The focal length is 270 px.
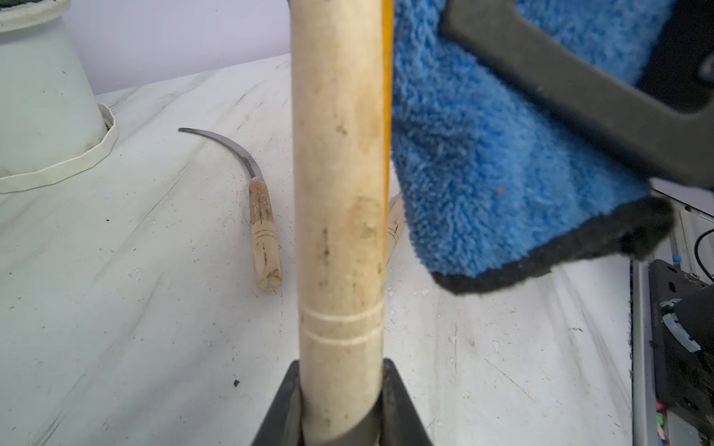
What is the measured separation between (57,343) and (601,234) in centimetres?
31.4

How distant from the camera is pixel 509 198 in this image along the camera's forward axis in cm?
7.0

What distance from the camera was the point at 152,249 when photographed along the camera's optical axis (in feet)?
0.824

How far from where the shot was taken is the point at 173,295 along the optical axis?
229 millimetres

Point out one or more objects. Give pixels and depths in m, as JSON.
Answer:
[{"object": "table", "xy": [262, 224], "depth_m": 0.265}]

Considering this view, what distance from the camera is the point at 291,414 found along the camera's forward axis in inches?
2.41

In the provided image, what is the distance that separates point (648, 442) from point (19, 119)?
593 millimetres

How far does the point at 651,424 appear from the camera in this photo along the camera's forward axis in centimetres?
24.3

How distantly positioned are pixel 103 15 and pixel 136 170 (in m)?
0.251

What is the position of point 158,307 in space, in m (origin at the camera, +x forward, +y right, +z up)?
(0.220, -0.163, -0.065)

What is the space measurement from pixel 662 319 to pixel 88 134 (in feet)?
2.123

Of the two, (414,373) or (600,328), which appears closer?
(414,373)

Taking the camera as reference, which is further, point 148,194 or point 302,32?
point 148,194

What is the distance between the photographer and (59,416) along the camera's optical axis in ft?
0.546

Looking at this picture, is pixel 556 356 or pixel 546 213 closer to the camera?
pixel 546 213

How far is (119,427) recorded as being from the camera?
0.169 m

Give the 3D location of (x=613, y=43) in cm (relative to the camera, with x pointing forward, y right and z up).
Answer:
(6.9, 6.2, 4.1)

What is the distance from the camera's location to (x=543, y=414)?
0.227m
